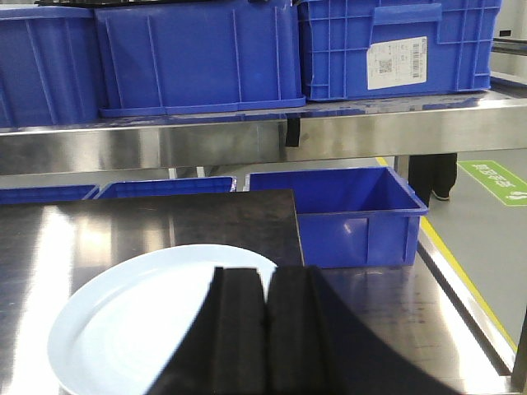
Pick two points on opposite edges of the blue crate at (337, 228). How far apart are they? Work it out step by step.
Physical span ≈ 30.1 cm
Opposite edges: (335, 169), (339, 267)
Span in the image = √((339 − 335)² + (267 − 169)²) = 98 px
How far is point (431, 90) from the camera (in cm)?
71.0
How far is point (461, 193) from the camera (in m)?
2.08
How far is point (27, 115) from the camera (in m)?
0.61
